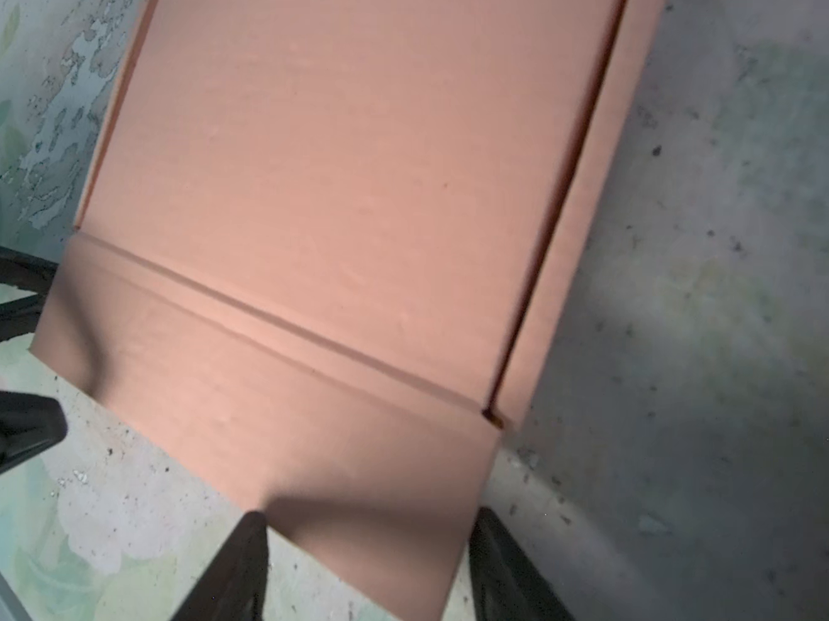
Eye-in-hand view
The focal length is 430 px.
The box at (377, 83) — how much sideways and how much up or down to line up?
Right by 0.6 cm, up by 8.2 cm

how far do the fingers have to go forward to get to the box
Approx. 5.2 cm

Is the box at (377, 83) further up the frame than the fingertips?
Yes

